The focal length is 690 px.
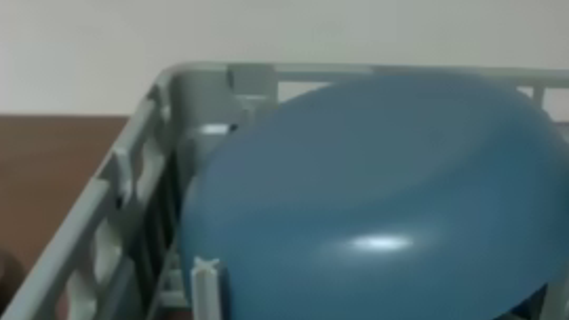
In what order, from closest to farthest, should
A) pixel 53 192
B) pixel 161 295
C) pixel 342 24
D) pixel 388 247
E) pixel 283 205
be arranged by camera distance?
pixel 388 247, pixel 283 205, pixel 161 295, pixel 53 192, pixel 342 24

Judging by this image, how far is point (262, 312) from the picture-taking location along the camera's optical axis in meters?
0.267

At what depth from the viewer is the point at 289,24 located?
0.583 m

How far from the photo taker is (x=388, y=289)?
24.8 cm

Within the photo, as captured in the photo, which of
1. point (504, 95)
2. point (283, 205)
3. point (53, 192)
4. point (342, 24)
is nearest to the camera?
point (283, 205)

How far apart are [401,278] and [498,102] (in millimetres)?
111

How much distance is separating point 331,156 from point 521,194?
0.084 meters

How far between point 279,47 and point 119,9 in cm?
13.4

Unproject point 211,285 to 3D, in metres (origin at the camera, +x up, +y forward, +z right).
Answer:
(-0.048, 0.262, -0.027)

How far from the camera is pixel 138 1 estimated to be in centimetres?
58.2

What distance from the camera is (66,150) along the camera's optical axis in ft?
1.861

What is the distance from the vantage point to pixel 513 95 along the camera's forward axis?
320 mm

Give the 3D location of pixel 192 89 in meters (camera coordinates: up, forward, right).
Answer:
(0.044, 0.448, -0.057)

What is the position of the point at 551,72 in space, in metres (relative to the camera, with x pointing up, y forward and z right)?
(0.056, 0.434, 0.172)

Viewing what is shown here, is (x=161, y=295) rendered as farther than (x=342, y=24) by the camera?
No

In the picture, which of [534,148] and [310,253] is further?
[534,148]

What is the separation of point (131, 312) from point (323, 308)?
11.5 cm

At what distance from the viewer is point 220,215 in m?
0.290

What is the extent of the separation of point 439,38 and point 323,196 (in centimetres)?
35.0

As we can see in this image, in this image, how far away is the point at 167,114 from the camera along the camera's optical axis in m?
0.422

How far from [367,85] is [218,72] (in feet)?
0.403

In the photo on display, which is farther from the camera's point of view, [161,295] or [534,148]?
[161,295]

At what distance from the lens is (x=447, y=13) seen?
0.575 meters
